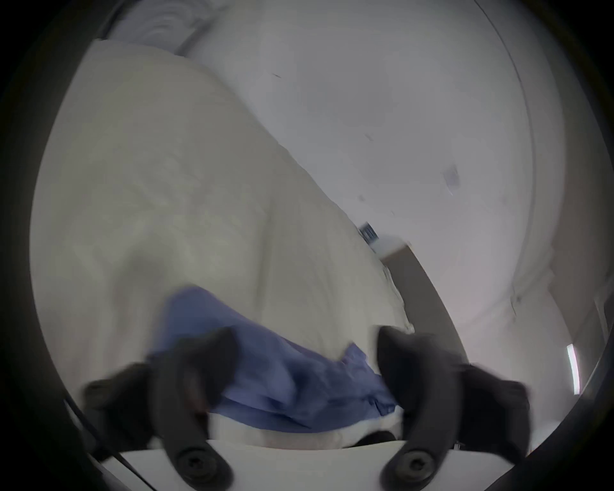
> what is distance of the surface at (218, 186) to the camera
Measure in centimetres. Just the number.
26.1
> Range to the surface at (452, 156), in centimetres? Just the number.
100.9
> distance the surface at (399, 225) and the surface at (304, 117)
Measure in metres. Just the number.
1.103
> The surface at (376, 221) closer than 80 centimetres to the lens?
No
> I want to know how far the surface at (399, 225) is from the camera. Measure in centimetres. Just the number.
139.9
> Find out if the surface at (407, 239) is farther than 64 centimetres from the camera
Yes
